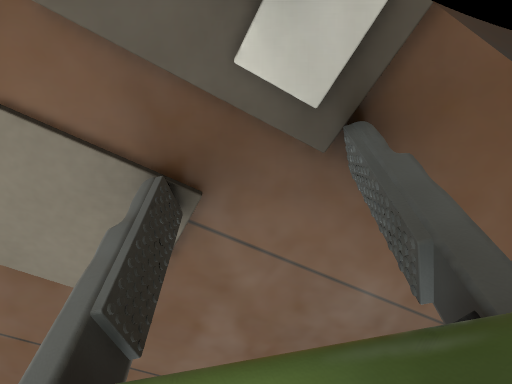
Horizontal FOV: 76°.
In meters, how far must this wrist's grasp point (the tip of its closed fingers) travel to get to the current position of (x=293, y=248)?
0.053

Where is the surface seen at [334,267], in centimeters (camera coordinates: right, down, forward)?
(4.3, 4.2, 18.3)

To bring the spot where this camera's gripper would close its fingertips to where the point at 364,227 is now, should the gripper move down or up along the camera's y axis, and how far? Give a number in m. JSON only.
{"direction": "down", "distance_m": 0.029}

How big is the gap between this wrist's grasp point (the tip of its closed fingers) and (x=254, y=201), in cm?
2.0

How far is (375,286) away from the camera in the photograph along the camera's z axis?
0.191 metres

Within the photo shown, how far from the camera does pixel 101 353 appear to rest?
0.275 ft

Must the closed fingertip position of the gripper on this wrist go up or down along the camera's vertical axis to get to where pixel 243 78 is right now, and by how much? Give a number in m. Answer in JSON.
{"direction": "up", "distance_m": 0.031}

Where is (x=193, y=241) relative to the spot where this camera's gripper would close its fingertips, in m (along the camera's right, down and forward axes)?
(-0.033, 0.036, 0.025)

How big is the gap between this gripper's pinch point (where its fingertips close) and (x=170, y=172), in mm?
39

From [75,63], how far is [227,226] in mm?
95

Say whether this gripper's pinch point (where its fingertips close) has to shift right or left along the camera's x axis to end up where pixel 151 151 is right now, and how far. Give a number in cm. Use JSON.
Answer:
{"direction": "left", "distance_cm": 4.6}

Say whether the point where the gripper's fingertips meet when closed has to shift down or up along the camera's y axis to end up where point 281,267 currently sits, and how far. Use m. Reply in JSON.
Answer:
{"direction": "down", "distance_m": 0.052}

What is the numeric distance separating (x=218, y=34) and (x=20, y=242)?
141 mm

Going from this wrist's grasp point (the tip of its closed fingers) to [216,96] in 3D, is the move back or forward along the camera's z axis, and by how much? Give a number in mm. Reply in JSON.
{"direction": "back", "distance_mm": 22}

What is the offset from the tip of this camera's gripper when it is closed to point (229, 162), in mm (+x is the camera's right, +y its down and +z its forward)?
(-12, -3, 1)

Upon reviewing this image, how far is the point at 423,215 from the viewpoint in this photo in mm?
77

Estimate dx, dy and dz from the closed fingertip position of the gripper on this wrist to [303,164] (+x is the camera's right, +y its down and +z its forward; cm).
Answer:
(2.1, -0.2, 0.2)

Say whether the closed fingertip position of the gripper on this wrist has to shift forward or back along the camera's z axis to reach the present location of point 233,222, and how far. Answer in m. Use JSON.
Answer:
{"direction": "forward", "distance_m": 0.019}

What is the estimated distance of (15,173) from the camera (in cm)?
14.4

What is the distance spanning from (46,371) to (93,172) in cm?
9.1
